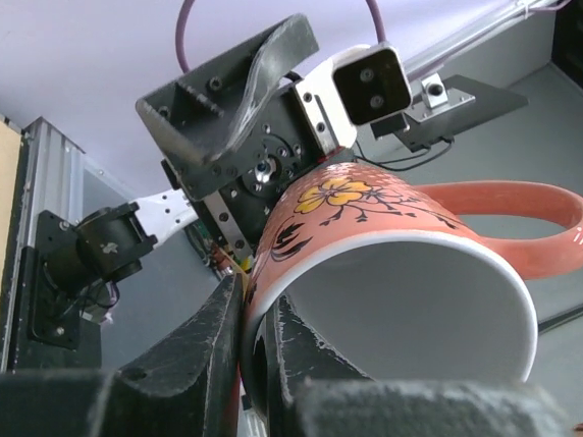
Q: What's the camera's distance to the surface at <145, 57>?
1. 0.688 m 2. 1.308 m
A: 1.
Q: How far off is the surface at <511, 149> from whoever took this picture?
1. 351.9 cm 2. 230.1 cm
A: 2.
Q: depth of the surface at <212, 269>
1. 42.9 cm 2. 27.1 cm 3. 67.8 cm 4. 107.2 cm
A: 4.
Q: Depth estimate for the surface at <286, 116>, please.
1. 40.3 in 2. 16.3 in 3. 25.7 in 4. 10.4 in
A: 4.
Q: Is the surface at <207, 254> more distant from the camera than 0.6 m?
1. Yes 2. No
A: 1.
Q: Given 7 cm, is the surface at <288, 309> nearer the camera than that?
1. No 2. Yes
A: 1.
